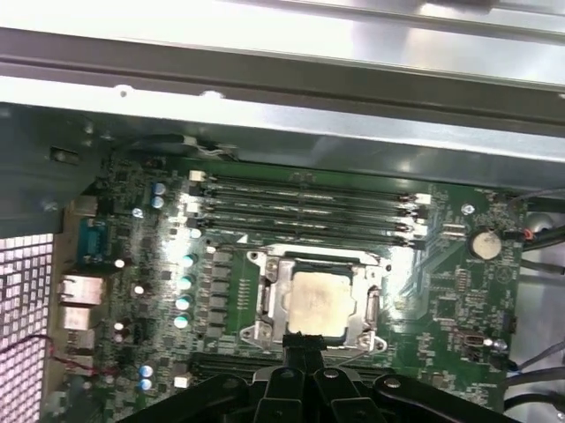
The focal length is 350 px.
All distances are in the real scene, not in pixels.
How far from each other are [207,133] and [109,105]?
9.7 centimetres

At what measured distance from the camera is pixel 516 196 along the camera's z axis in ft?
0.793

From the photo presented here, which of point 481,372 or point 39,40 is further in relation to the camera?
point 481,372

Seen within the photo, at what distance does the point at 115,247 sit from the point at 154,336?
0.069m

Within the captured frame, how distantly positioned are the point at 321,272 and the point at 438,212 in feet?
0.310

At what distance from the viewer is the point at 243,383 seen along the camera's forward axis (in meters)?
0.110

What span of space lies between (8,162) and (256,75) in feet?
0.342

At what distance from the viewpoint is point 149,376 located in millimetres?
243

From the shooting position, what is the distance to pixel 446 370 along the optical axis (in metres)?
0.252

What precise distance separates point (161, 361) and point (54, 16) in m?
0.263

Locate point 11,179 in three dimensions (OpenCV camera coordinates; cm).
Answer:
(-10.6, -1.4, 13.4)

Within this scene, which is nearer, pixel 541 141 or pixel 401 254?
pixel 541 141

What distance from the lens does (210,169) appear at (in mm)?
243

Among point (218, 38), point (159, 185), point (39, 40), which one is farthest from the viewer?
point (218, 38)

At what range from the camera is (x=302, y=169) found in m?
0.245

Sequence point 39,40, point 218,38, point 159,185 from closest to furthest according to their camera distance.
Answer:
point 39,40, point 159,185, point 218,38

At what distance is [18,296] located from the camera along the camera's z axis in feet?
0.593

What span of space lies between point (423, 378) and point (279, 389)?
193mm

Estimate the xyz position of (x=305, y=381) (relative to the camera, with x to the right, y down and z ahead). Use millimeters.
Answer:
(7, 55, 115)

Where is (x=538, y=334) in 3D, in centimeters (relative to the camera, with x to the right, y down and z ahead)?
(19.8, 9.2, 26.7)

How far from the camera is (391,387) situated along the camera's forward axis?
10.7cm

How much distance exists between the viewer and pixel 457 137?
9.6cm
